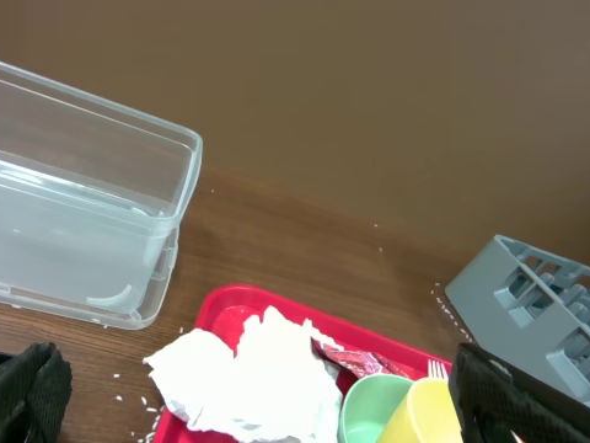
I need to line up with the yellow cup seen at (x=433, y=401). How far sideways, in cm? right by 11.5 centimetres
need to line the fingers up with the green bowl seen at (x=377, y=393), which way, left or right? right
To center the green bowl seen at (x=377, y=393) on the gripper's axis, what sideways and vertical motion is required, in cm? right by 8.9 centimetres, down by 17.3 centimetres
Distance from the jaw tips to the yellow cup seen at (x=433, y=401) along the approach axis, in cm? around 11.2 centimetres
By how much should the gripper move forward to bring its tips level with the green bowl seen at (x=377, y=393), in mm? around 140 millimetres
